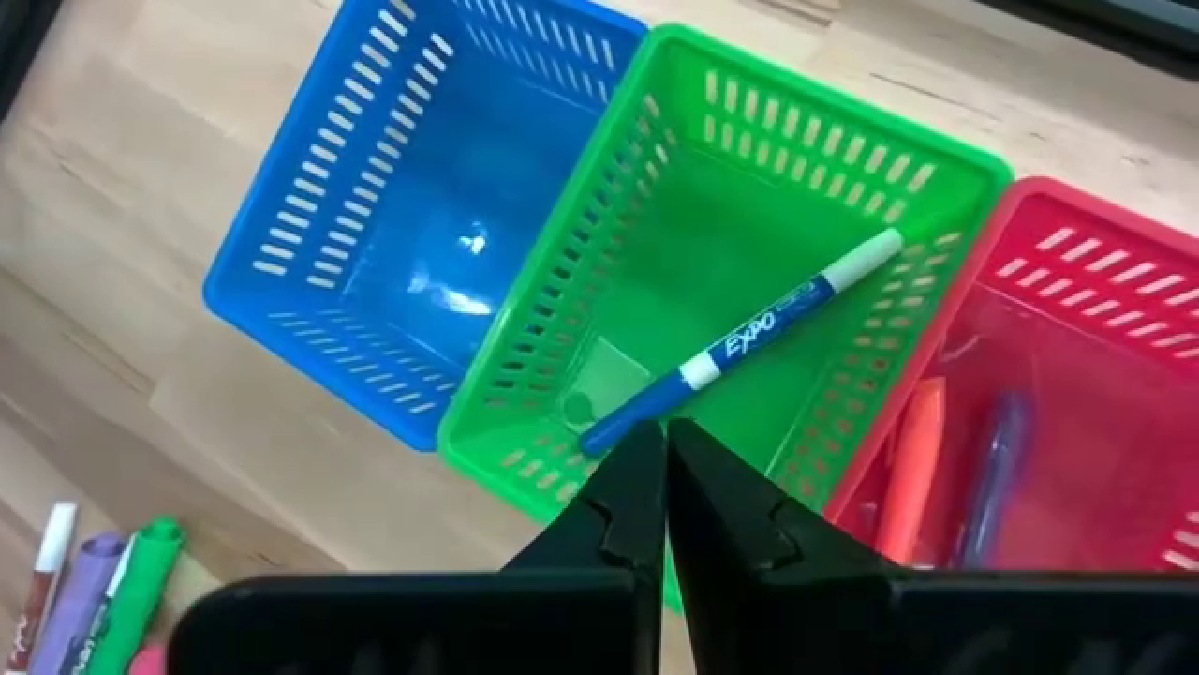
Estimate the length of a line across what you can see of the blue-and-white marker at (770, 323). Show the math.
True span: about 13.6 cm
Edge pixels: (581, 451), (900, 237)
Span in pixels = sqrt((900 - 581)^2 + (451 - 237)^2) = 384 px
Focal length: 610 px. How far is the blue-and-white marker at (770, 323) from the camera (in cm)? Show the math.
Distance = focal length * true span / span in pixels = 610 * 13.6 / 384 = 21.6 cm
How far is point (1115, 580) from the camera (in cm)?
3.5
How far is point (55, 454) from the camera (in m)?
0.31
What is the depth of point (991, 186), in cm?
16.1
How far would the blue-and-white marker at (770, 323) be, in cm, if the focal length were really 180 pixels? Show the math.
Distance = focal length * true span / span in pixels = 180 * 13.6 / 384 = 6.4 cm
